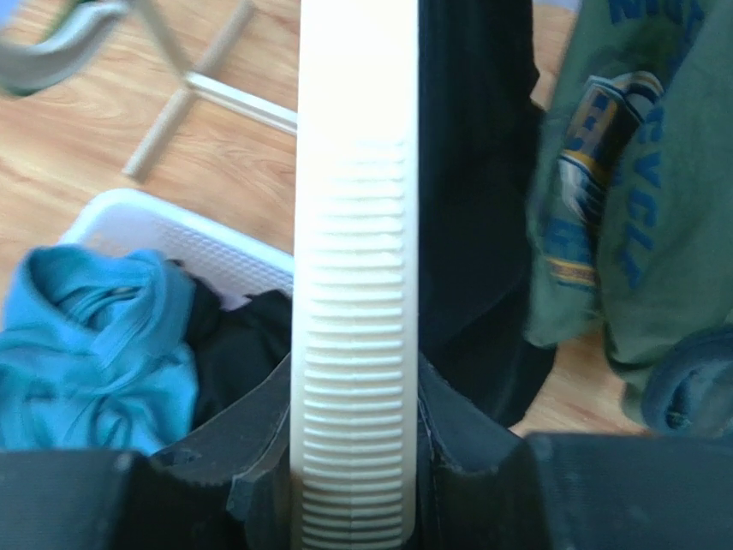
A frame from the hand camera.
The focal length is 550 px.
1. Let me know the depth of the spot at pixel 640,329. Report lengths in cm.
Around 35.5cm.
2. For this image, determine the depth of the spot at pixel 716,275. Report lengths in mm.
About 279mm from the camera.
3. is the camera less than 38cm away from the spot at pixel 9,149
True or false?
false
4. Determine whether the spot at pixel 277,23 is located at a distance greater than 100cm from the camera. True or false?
false
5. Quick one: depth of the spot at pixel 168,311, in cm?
43.9cm or so.
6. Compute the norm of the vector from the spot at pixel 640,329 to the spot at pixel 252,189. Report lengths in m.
Somewhere around 0.437m.
